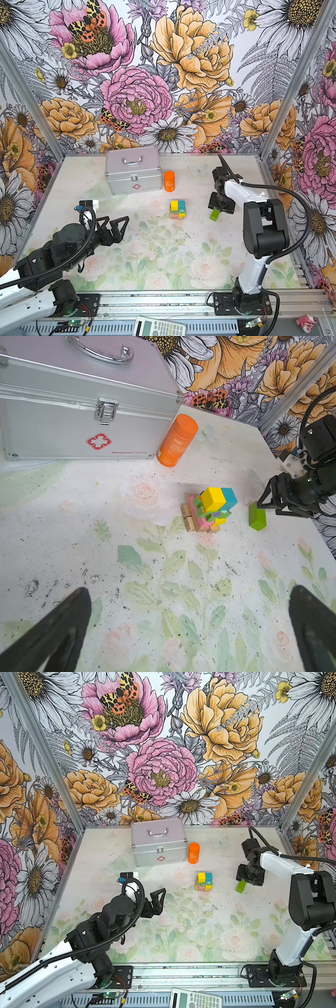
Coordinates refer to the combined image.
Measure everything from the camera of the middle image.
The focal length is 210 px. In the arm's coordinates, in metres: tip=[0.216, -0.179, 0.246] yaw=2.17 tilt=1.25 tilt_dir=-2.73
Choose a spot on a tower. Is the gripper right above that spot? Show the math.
Tower: at (210, 509)
Spot straight below the gripper: (94, 651)
Error right in the image ≈ 0.132 m
Error up in the image ≈ 0.191 m
Image right, in the arm's axes = (cos(yaw), sin(yaw)) = (cos(2.17), sin(2.17)) = (-0.564, 0.826)
Image up, in the arm's axes = (-sin(yaw), cos(yaw)) = (-0.826, -0.564)
Move = error right × image right + error up × image up = 0.132 × (-0.564, 0.826) + 0.191 × (-0.826, -0.564) = (-0.232, 0.001) m
New position = tip + move = (0.216, -0.179) + (-0.232, 0.001) = (-0.016, -0.178) m
Distance to move = √((-0.232)² + 0.001²) = 0.232 m
Lined up (within 0.02 m)? 0.232 ≥ 0.02, so no
